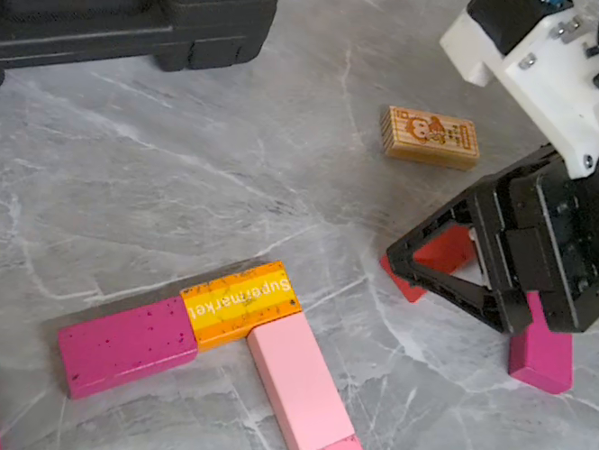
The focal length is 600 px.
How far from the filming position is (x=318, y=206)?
363 millimetres

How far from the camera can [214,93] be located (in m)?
0.379

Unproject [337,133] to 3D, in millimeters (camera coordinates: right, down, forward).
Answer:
(22, -55, 395)

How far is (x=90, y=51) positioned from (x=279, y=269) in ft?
0.500

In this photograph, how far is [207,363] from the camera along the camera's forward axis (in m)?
0.297

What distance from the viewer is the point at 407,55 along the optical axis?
1.480 feet

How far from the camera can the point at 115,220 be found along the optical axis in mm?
317

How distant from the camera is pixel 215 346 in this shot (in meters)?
0.298

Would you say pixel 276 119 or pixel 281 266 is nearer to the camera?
pixel 281 266

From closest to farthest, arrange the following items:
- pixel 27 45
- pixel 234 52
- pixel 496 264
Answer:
pixel 496 264 < pixel 27 45 < pixel 234 52

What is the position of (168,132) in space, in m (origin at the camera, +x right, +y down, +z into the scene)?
(-0.079, -0.052, 0.354)

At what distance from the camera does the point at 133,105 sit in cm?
35.4

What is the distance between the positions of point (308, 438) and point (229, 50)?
8.53 inches

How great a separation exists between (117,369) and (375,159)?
207mm

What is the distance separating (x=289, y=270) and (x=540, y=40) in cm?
16.0

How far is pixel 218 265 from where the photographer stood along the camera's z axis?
323 millimetres

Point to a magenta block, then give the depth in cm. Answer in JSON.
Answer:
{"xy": [125, 342], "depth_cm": 27.4}

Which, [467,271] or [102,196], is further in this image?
[467,271]
